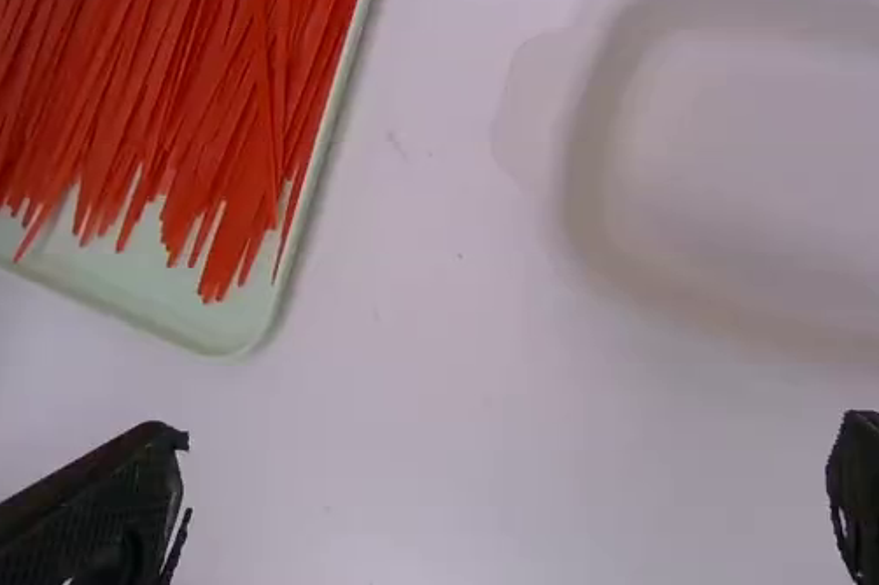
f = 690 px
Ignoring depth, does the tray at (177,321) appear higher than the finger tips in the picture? yes
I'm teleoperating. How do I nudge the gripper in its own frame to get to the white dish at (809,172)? 12.3 cm right / 3.7 cm down / 18.8 cm forward
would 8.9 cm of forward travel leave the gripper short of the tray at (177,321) yes
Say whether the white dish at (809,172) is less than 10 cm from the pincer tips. no
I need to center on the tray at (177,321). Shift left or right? left
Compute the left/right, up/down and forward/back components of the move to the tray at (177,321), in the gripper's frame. 16.9 cm left / 13.3 cm down / 21.8 cm forward
